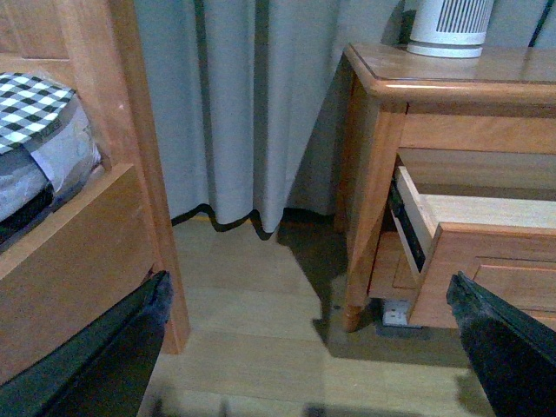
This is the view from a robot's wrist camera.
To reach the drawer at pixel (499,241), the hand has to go right.
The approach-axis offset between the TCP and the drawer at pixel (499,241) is 20 cm.
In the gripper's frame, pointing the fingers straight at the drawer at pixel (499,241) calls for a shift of 21 cm to the right and 12 cm down.
